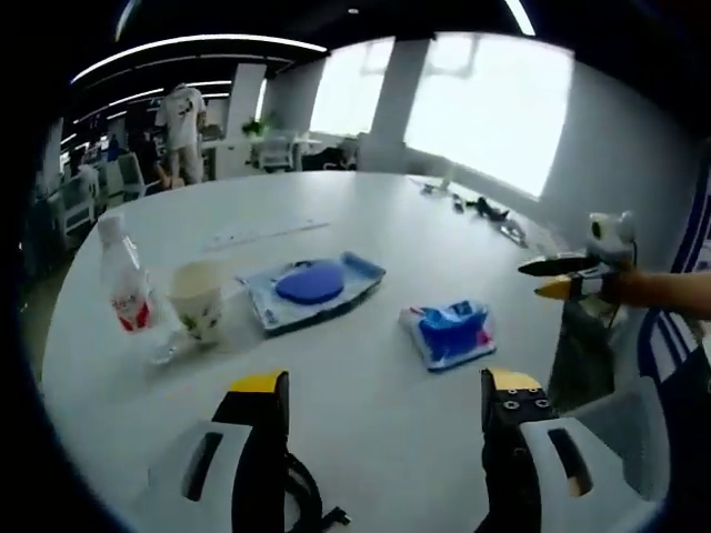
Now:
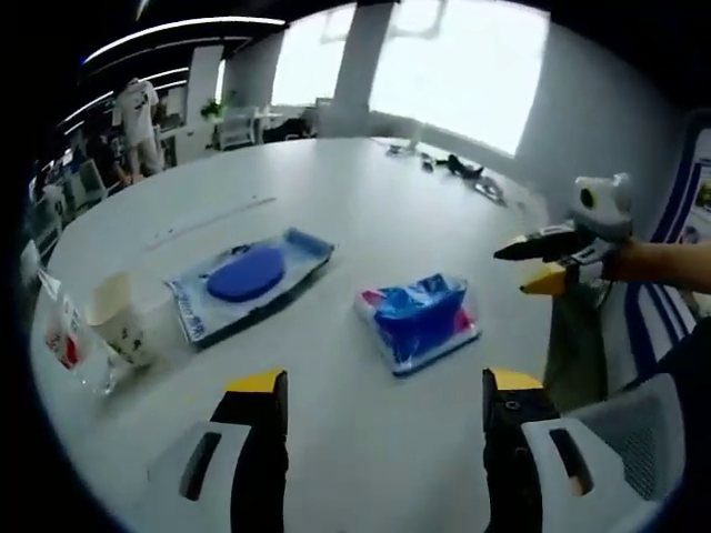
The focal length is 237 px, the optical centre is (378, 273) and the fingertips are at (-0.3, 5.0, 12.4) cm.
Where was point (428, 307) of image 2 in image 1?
[457, 323]
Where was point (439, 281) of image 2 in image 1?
[466, 306]
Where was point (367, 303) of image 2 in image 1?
[412, 315]
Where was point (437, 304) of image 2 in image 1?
[464, 322]
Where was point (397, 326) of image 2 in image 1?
[434, 334]
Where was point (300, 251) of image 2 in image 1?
[356, 272]
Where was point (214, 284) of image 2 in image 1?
[284, 288]
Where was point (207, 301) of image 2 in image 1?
[276, 300]
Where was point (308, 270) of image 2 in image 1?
[365, 287]
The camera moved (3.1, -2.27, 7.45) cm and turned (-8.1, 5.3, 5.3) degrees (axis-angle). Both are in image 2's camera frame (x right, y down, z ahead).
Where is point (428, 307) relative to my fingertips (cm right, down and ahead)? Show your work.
Same point in image 1: (457, 323)
Lens distortion: too large to triangulate
Depth: about 25.2 cm
Right of the camera = (x - centre x) * depth / focal length = (428 - 378) * 25.2 / 237 = 5.3 cm
Down from the camera = (y - centre y) * depth / focal length = (307 - 273) * 25.2 / 237 = 3.6 cm
Offset = (right, down, depth) - fingertips = (5.3, 3.6, 25.2) - (-0.3, 5.0, 12.4) = (5.6, -1.4, 12.8) cm
Between the fingers? no
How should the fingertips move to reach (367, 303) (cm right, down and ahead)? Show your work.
Same point in image 1: (412, 315)
Lens distortion: small
Without the rotation = (412, 315) rotated by (8.1, -5.3, -5.3) degrees = (392, 279)
Shift in x = 392 - 367 = 25 px
Pixels from centre = 392 - 378 = 14 px
Depth = (focal length * move right - pixels from centre * move ahead) / shift = (237 * 3.1 - 14 * 7.45) / 25 = (734.7 - 104.3) / 25 = 630.4 / 25 = 25.2 cm
Right of the camera = (x - centre x) * depth / focal length = (367 - 378) * 25.2 / 237 = -1.2 cm
Down from the camera = (y - centre y) * depth / focal length = (303 - 273) * 25.2 / 237 = 3.2 cm
Offset = (right, down, depth) - fingertips = (-1.2, 3.2, 25.2) - (-0.3, 5.0, 12.4) = (-0.9, -1.8, 12.8) cm
Between the fingers? no
